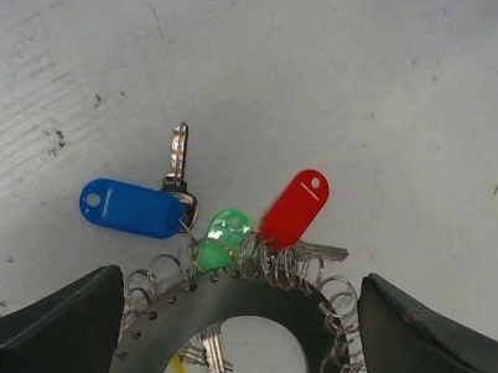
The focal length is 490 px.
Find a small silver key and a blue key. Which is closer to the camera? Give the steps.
Small silver key: pixel (305, 249), depth ≈ 26.5 cm
Blue key: pixel (110, 203), depth ≈ 22.1 cm
Comparison: 22.1 < 26.5
Closer to the camera: blue key
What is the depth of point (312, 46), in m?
0.26
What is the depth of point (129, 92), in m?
0.22
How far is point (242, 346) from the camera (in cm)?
25.9
